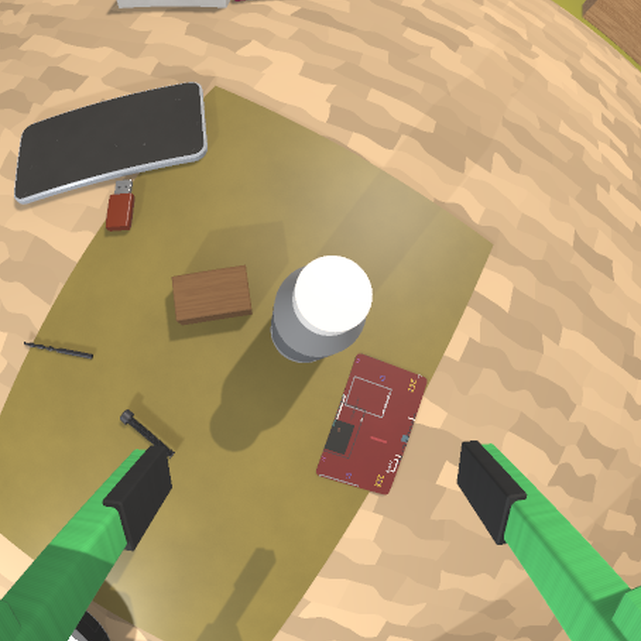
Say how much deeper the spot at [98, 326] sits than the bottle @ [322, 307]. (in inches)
How much farther the spot at [98, 326] is than the bottle @ [322, 307] from the camera: 3.6 inches.
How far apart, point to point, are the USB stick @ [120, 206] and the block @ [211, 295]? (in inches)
Going straight from the USB stick @ [120, 206] to the block @ [211, 295] covers 3.9 inches.
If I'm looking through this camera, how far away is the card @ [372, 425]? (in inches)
The estimated depth of the card @ [372, 425] from the camera is 10.1 inches.
